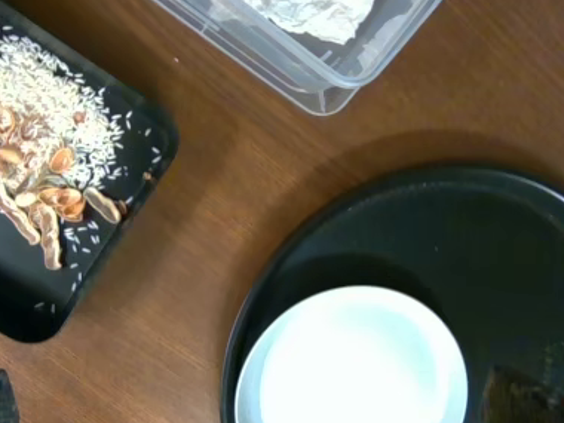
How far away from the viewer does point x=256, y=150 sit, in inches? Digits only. 14.5
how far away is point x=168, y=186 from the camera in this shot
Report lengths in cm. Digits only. 35.9
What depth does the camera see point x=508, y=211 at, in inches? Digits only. 15.9
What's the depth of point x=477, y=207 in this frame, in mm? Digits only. 398
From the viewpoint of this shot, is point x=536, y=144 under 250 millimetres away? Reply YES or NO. NO
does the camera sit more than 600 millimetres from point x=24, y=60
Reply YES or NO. NO
